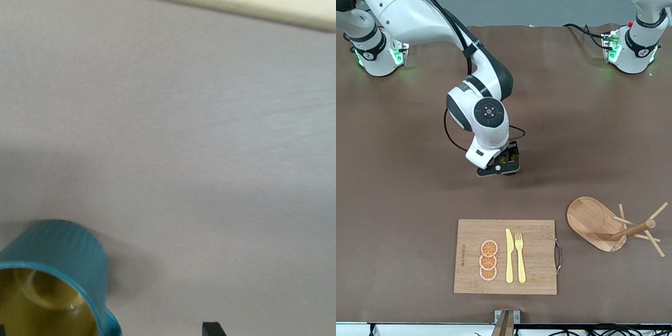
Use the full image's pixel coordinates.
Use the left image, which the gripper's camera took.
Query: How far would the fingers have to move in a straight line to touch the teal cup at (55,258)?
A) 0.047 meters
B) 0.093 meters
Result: A
